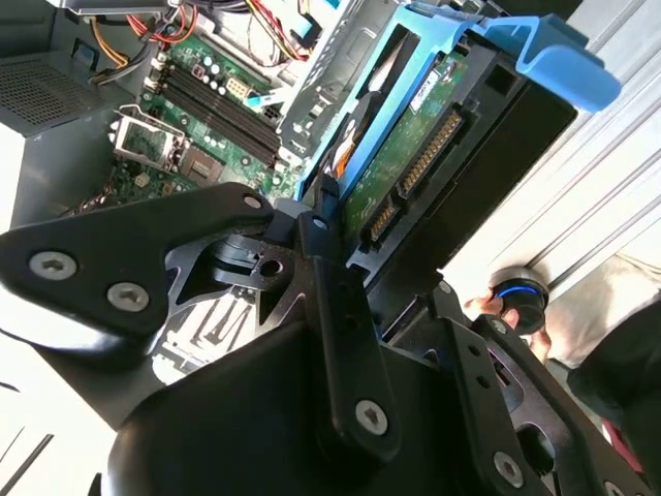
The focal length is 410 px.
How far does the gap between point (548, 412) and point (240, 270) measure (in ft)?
0.275

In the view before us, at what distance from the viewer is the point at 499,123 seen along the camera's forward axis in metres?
0.094

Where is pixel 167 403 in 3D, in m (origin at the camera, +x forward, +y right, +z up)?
(0.058, -0.023, -0.023)

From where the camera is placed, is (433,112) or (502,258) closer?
(433,112)

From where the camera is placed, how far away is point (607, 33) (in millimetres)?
347

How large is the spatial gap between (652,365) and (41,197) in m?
0.910

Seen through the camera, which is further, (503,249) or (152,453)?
(503,249)

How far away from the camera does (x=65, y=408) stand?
6.4 centimetres

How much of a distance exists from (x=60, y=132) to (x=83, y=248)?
342mm

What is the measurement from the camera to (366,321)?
8.6 centimetres

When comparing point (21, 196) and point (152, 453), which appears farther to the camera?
point (21, 196)

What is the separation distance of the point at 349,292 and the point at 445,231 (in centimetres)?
3.5

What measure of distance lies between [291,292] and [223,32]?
1.213 feet

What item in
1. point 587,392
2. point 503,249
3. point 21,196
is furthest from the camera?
point 587,392

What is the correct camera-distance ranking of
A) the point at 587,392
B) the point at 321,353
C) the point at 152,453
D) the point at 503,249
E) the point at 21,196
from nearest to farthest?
1. the point at 152,453
2. the point at 321,353
3. the point at 21,196
4. the point at 503,249
5. the point at 587,392

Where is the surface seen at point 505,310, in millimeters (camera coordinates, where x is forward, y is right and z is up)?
(447, 194, -71)

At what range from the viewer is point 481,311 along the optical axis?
46.0 cm

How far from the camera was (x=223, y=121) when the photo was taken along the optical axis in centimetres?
41.6

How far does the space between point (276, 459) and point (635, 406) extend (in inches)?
34.13

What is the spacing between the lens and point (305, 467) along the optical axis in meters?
0.060

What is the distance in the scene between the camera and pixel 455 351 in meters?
0.094

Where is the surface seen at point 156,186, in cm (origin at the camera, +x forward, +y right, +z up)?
(47.4, -20.1, 6.9)

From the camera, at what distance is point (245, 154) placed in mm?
437
